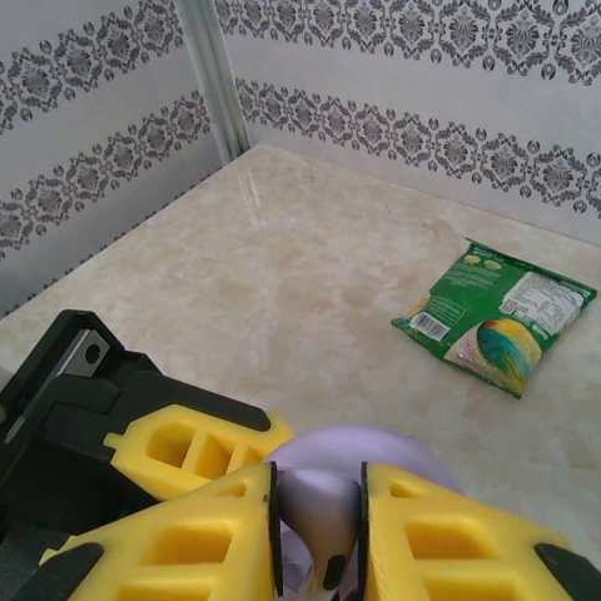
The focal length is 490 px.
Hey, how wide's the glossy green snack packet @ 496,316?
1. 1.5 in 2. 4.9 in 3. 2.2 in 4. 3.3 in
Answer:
2
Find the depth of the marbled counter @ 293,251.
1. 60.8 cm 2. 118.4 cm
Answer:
1
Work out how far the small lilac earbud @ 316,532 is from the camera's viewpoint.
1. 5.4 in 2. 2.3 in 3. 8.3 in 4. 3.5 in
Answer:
4
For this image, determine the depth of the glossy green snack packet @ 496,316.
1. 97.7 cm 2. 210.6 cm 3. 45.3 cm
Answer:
3
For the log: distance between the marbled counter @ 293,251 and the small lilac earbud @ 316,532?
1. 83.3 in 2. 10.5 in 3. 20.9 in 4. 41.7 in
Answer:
3
